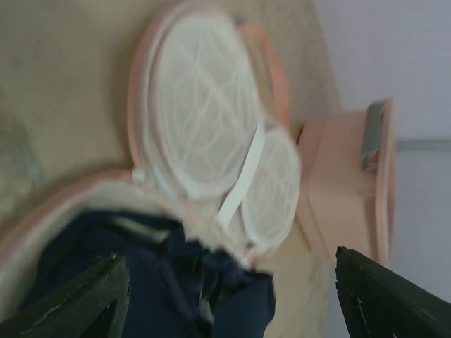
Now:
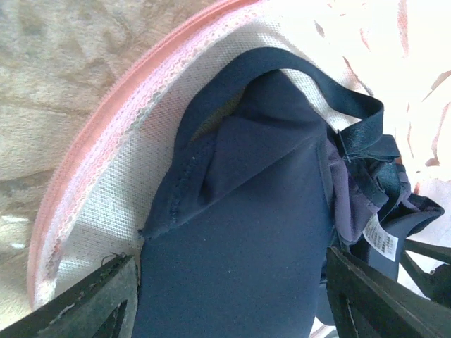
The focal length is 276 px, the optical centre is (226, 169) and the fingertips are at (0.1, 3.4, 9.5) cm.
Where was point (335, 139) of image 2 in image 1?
[156, 249]
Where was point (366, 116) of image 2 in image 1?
[174, 230]
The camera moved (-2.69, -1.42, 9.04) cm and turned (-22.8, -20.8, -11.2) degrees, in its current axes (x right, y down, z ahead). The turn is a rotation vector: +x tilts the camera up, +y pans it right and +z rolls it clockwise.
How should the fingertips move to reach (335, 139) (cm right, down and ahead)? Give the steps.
In image 1: (156, 249)
Lens distortion: small
Without the rotation = (156, 249) rotated by (22.8, 20.8, 11.2) degrees = (256, 131)
Disparity in x = 256 - 335 = -79 px
Pixels from centre = 256 - 226 = 30 px
Depth = (focal length * move right - pixels from centre * move ahead) / disparity = (276 * (-2.69) - 30 * 9.04) / (-79) = (-742.44 - 271.2) / (-79) = -1013.64 / (-79) = 12.8 cm
Right of the camera = (x - centre x) * depth / focal length = (335 - 226) * 12.8 / 276 = 5.1 cm
Down from the camera = (y - centre y) * depth / focal length = (139 - 169) * 12.8 / 276 = -1.4 cm
From the fingertips = (right, down, depth) - fingertips = (5.1, -1.4, 12.8) - (0.1, 3.4, 9.5) = (5.0, -4.8, 3.3) cm
If I closed now, would that point be between the fingertips? no
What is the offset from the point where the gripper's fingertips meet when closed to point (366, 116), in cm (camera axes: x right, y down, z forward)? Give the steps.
In image 1: (174, 230)
Lens distortion: small
Without the rotation = (174, 230) rotated by (22.8, 20.8, 11.2) degrees = (276, 117)
Disparity in x = 276 - 366 = -90 px
Pixels from centre = 276 - 226 = 50 px
Depth = (focal length * move right - pixels from centre * move ahead) / disparity = (276 * (-2.69) - 50 * 9.04) / (-90) = (-742.44 - 452) / (-90) = -1194.44 / (-90) = 13.3 cm
Right of the camera = (x - centre x) * depth / focal length = (366 - 226) * 13.3 / 276 = 6.7 cm
Down from the camera = (y - centre y) * depth / focal length = (116 - 169) * 13.3 / 276 = -2.6 cm
From the fingertips = (right, down, depth) - fingertips = (6.7, -2.6, 13.3) - (0.1, 3.4, 9.5) = (6.6, -6.0, 3.8) cm
If I closed now, would that point be between the fingertips? no
